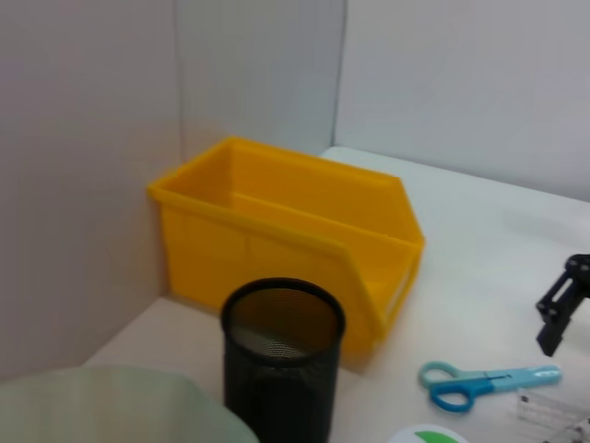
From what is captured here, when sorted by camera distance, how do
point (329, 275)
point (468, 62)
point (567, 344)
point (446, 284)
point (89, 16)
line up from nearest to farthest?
point (89, 16) → point (329, 275) → point (567, 344) → point (446, 284) → point (468, 62)

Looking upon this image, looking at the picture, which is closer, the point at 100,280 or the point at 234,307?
the point at 234,307

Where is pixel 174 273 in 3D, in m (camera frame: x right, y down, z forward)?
(-0.106, 0.047, 0.523)

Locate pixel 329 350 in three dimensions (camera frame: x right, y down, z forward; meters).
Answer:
(0.025, 0.077, 0.340)

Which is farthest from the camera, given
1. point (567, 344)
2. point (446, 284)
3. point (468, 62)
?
point (468, 62)

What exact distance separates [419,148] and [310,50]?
0.238 metres

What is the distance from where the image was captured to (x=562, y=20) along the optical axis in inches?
27.65

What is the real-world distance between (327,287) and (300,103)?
36.1 cm

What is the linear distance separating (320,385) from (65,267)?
0.663ft

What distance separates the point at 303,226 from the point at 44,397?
0.294 meters

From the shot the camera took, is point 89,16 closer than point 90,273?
Yes

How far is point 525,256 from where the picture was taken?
64.5 cm

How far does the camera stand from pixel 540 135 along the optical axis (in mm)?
776

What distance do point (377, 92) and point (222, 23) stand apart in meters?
0.367

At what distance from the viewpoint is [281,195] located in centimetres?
57.5

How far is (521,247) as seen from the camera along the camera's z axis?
66.1cm

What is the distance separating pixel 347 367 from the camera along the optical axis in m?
0.475

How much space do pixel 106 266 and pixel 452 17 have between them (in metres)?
0.558

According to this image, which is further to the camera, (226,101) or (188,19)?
(226,101)

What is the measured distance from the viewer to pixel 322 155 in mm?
861

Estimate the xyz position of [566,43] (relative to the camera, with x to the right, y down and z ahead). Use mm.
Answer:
(350, -227, 713)

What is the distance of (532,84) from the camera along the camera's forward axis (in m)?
0.750

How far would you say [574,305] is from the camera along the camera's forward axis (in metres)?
0.426
